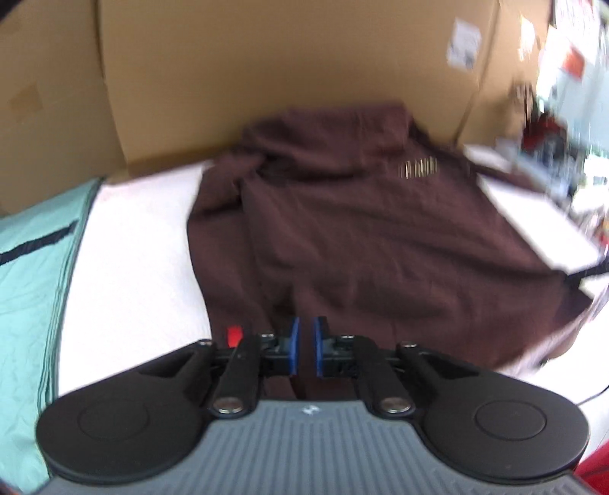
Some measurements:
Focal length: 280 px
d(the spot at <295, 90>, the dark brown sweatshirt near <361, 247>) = 0.28 m
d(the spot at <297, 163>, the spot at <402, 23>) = 0.30 m
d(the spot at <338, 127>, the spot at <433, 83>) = 0.23 m
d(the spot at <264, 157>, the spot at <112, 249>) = 0.23 m
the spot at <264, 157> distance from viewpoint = 0.36 m
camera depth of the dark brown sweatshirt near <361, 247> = 0.29 m
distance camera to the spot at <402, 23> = 0.33 m
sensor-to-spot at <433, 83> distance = 0.42 m
